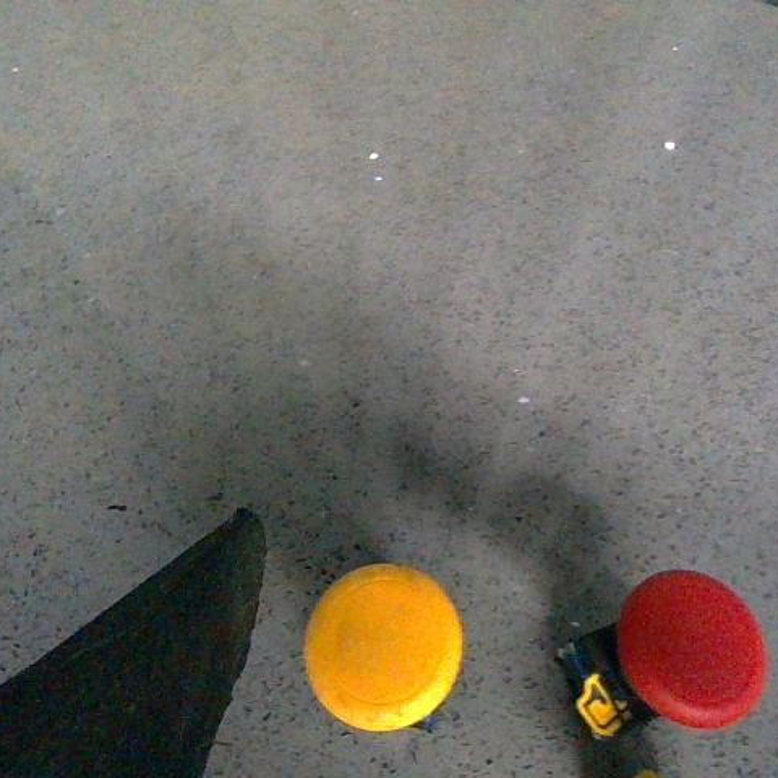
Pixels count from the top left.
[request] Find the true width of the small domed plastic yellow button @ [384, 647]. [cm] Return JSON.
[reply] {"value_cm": 3.7}
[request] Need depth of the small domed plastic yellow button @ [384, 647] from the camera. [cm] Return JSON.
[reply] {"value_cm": 14.7}
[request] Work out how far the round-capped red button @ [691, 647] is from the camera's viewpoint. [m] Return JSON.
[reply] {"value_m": 0.157}
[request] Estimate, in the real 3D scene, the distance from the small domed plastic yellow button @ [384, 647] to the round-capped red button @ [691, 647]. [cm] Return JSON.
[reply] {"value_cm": 7.4}
